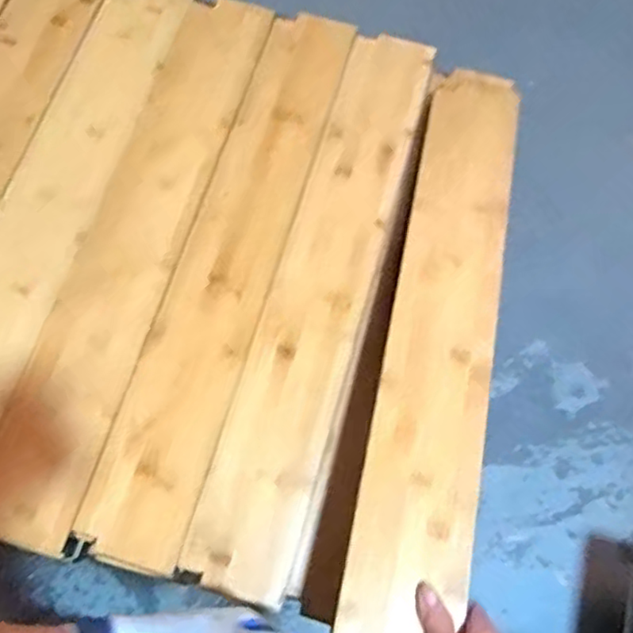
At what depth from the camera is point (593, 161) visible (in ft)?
5.809

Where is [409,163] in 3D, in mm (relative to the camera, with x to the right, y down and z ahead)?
(120, -198, 813)

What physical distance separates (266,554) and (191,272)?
1.087ft

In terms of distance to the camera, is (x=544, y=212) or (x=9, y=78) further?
(x=544, y=212)

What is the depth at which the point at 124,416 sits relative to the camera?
0.692m

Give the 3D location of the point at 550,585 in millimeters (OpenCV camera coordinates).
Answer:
(492, 565, 1321)

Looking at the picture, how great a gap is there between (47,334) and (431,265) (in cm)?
45.1

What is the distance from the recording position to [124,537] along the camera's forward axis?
656 millimetres

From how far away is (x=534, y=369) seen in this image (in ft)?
4.892

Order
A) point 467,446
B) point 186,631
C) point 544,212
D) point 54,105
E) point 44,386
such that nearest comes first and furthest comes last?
1. point 186,631
2. point 467,446
3. point 44,386
4. point 54,105
5. point 544,212

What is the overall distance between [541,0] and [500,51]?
0.181 metres

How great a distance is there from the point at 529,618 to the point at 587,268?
0.882 m

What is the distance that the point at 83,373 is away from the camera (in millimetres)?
707

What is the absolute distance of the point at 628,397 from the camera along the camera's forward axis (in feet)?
4.872

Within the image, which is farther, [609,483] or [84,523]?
[609,483]

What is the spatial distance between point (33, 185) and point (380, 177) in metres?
0.432

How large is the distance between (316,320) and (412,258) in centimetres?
13.6

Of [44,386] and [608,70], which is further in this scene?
[608,70]

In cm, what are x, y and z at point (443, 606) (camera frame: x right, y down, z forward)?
(11.4, 26.0, 56.3)

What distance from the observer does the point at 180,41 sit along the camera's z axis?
0.869m

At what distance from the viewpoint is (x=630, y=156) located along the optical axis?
5.670ft

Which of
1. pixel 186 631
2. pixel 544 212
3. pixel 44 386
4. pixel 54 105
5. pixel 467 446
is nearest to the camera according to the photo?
pixel 186 631

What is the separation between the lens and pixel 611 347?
1.516 meters
